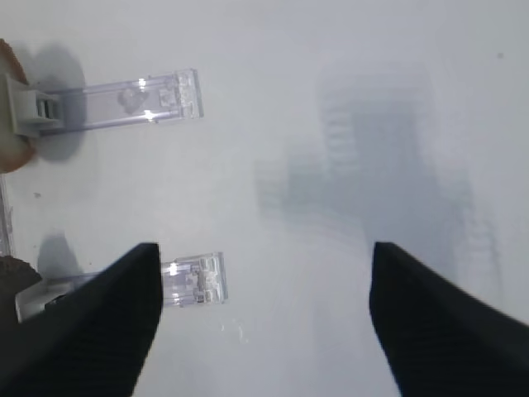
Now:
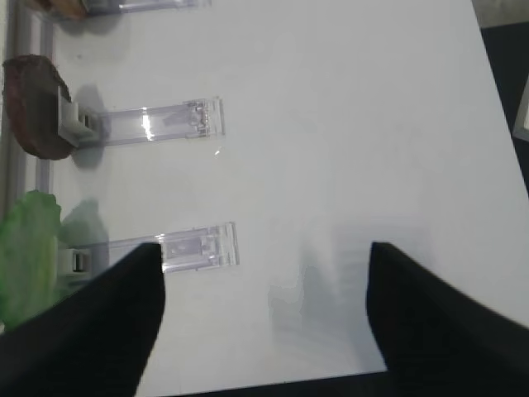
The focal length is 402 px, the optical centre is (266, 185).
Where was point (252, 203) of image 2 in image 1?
[263, 381]
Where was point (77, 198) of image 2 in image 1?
hidden
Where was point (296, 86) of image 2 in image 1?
[314, 233]
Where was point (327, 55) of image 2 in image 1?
[354, 189]
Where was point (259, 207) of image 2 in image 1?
[271, 385]
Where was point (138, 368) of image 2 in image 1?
on the gripper
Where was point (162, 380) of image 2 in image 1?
out of view
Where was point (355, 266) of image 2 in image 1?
out of view
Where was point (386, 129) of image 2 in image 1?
hidden
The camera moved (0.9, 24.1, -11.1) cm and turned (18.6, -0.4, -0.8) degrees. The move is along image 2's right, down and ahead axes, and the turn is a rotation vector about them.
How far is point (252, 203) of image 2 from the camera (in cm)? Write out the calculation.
Match in image 1: (263, 381)
Lens distortion: small
Without the rotation = (263, 381) rotated by (-18.6, 0.4, 0.8) degrees = (261, 581)
Parallax in y = 581 − 203 = 378 px
Pixels from centre = 581 − 185 = 396 px
Depth = (focal length × move down − pixels from centre × move ahead) / parallax = (402 × 24.1 − 396 × (-11.1)) / 378 = (9688.2 − (-4395.6)) / 378 = 14083.8 / 378 = 37.3 cm
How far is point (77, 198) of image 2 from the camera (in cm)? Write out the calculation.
Match in image 1: hidden, so can't triangulate
Depth ≈ 37.7 cm
